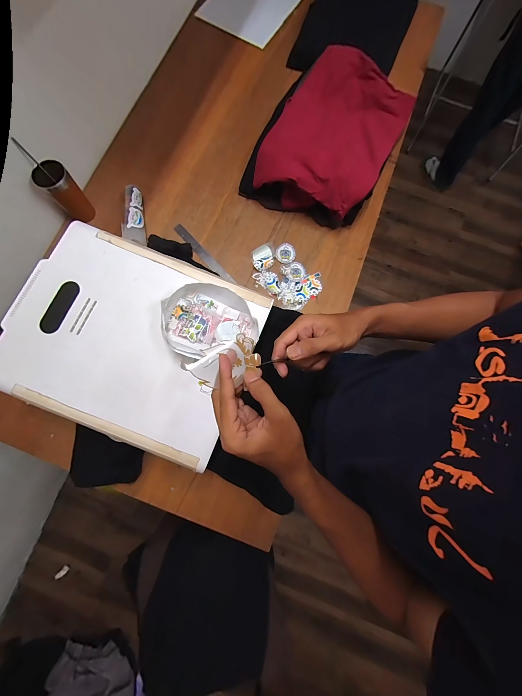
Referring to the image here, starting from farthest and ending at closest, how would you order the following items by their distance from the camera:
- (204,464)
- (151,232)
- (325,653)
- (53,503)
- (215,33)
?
(53,503)
(325,653)
(215,33)
(151,232)
(204,464)

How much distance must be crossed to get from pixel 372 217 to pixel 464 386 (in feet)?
2.420

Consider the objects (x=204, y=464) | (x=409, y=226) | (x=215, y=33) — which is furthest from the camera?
(x=409, y=226)

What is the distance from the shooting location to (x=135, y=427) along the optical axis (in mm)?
527

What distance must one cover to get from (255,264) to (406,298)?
1267mm

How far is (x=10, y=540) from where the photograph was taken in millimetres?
1275

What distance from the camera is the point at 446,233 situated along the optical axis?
172.9cm

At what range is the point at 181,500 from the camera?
2.132ft

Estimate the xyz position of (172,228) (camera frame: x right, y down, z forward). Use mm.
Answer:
(-272, -369, 800)

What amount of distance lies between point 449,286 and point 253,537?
5.868 ft

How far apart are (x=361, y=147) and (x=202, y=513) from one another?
3.643 ft

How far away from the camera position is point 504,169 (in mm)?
1877

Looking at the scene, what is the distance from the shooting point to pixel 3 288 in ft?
3.991

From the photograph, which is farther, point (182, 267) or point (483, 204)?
point (483, 204)

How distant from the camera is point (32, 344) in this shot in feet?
1.782

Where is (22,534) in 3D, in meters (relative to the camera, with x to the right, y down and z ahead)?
(-1.201, 0.938, 1.308)

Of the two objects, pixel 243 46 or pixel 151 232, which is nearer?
pixel 151 232

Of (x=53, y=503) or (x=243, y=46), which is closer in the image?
(x=243, y=46)

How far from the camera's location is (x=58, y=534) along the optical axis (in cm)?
134.4

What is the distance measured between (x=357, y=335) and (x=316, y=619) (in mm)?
1627

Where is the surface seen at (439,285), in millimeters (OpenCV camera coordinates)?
(1128, -394, 1638)

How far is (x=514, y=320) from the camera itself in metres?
0.255

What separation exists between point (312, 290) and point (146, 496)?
70.2cm
